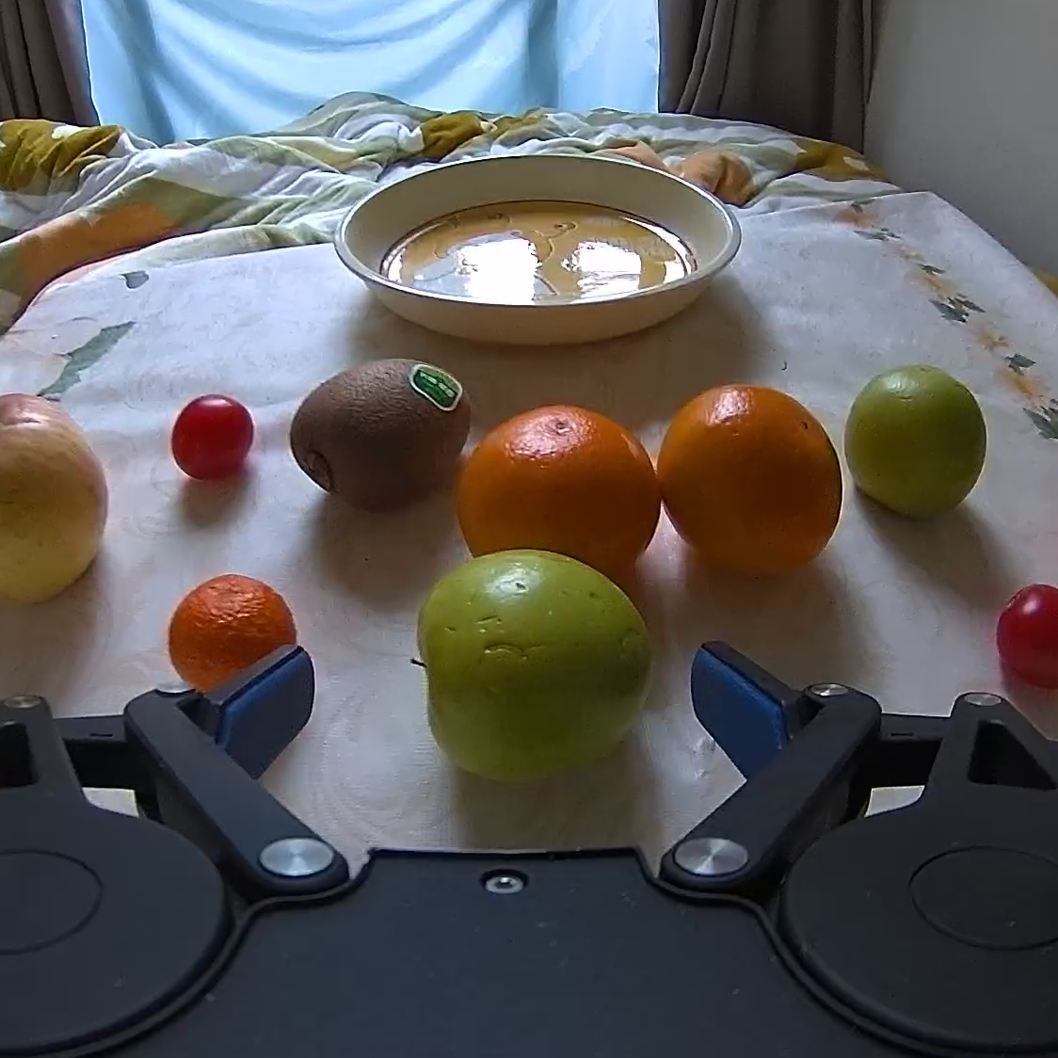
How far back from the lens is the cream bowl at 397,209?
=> 36.4 cm
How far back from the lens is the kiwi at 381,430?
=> 20.6 cm
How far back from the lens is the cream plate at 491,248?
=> 35.4 cm
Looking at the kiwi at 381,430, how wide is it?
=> 5.6 cm
